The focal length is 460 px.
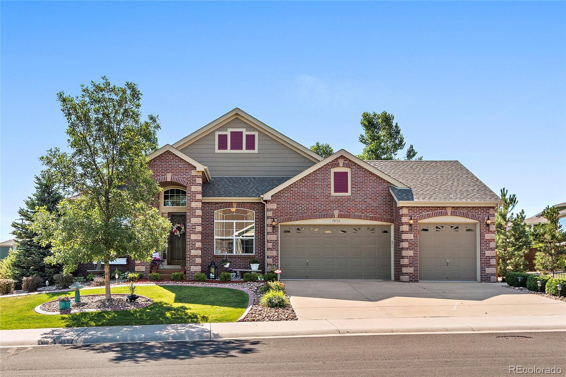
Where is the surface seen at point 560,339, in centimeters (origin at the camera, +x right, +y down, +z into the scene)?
(620, 338, 1031)

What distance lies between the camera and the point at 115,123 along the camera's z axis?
14742 mm

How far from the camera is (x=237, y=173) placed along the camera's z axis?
23875 millimetres

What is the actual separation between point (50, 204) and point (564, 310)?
1994 centimetres

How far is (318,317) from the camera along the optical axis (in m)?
12.8

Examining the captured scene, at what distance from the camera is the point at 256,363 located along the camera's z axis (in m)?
8.49

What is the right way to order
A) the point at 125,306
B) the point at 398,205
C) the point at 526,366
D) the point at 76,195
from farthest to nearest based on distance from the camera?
the point at 398,205 > the point at 76,195 > the point at 125,306 > the point at 526,366

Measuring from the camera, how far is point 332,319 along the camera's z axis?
491 inches

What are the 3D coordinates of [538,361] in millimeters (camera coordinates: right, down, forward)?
(4666, 3163, 8422)

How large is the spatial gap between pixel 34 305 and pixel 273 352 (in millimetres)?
9313

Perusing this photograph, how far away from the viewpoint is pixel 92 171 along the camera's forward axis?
14.7 meters

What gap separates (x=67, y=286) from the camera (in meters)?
18.4

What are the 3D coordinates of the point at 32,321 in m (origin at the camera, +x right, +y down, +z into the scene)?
(-6.74, 3.59, 12.44)

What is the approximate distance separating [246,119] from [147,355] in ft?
54.1

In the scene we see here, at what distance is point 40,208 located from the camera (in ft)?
46.0

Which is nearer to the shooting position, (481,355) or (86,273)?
(481,355)

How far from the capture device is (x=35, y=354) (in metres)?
9.44

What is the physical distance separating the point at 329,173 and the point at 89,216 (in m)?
10.5

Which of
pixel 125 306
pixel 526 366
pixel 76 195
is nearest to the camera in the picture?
pixel 526 366

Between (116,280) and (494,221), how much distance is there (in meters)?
16.5

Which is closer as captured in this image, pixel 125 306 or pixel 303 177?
pixel 125 306

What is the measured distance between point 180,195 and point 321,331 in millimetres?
12870

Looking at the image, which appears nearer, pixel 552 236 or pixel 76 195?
pixel 76 195
